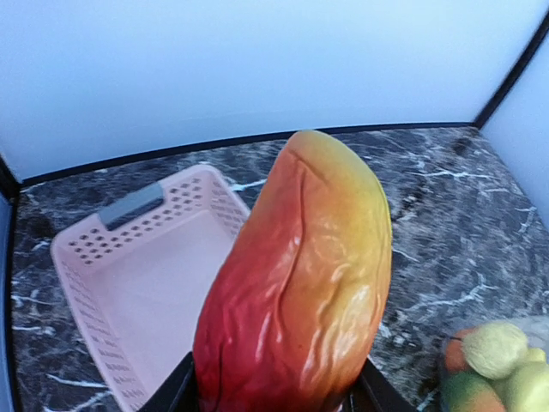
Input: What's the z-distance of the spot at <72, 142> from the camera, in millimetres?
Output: about 389 millimetres
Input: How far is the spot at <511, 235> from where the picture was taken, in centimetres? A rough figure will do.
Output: about 49 centimetres
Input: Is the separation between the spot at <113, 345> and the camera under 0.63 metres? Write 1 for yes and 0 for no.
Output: 1
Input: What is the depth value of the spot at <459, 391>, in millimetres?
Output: about 244 millimetres
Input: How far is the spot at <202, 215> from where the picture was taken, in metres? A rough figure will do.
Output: about 0.40 metres
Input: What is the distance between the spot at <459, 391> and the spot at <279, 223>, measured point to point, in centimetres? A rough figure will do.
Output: about 35 centimetres
